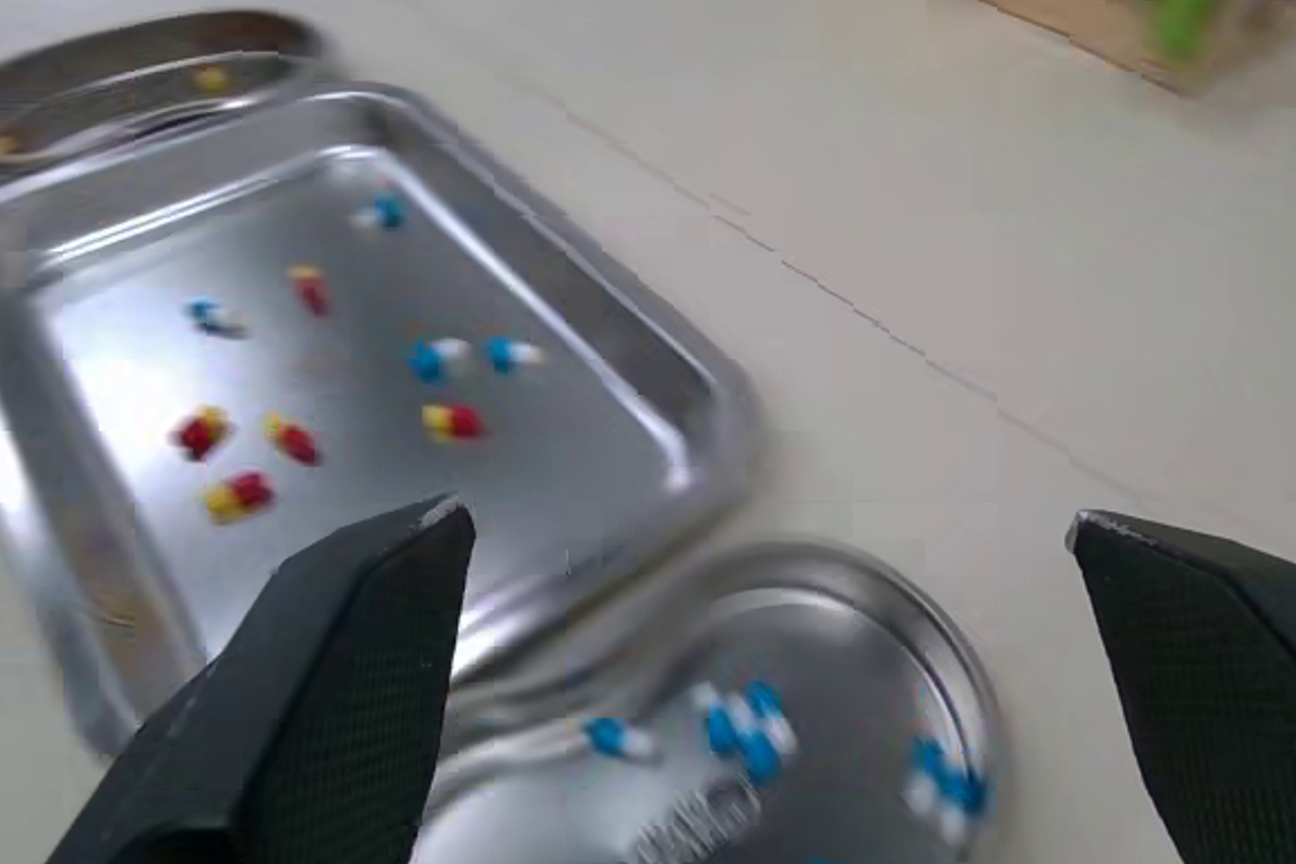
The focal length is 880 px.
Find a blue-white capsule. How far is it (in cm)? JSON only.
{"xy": [612, 737], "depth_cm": 23.3}
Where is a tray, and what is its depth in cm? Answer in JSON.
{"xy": [616, 443], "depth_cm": 30.2}
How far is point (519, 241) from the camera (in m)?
0.349
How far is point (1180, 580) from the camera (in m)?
0.081
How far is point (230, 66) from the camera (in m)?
0.452
